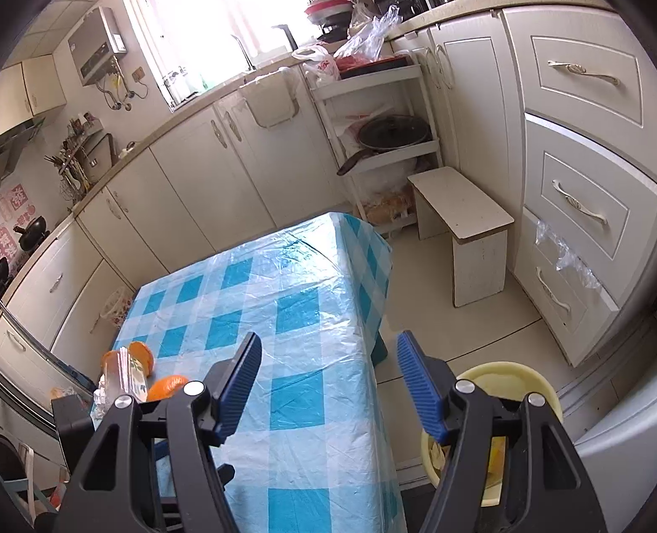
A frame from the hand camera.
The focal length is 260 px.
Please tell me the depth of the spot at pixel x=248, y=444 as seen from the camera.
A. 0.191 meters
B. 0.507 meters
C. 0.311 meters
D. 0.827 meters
A
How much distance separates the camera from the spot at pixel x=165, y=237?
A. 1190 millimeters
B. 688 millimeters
A
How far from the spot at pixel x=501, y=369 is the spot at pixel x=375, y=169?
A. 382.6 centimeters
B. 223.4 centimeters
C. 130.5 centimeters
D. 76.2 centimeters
D
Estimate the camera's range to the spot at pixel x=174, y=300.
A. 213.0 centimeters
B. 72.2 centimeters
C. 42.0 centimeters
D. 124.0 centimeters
C
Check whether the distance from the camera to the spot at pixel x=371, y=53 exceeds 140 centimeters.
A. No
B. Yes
A
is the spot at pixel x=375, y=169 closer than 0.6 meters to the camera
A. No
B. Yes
A
